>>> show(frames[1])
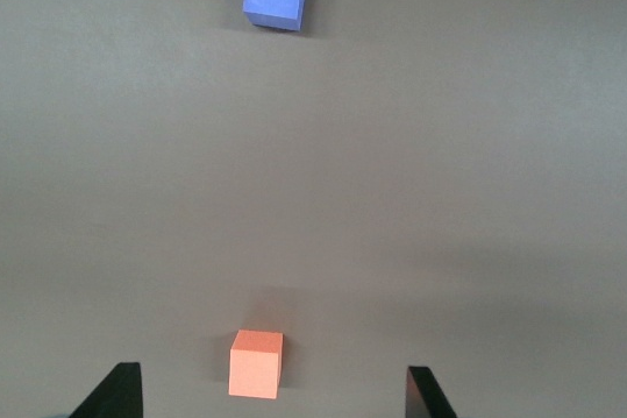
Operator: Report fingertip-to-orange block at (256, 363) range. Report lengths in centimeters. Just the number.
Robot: 42.2
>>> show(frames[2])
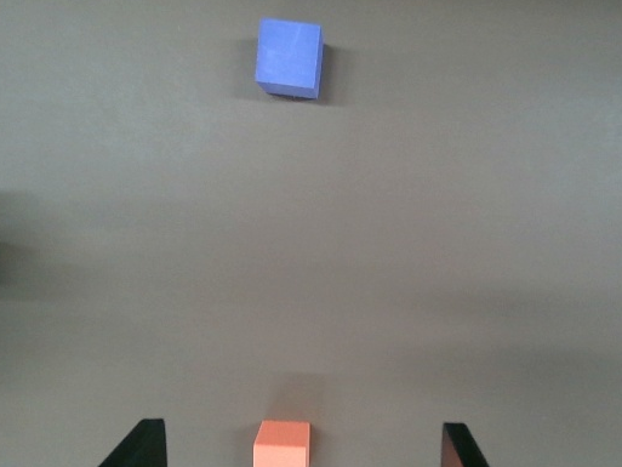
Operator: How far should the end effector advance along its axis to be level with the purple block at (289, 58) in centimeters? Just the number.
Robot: 33.0
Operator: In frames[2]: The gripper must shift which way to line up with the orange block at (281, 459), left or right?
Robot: left
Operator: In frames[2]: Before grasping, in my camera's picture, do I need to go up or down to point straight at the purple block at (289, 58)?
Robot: up
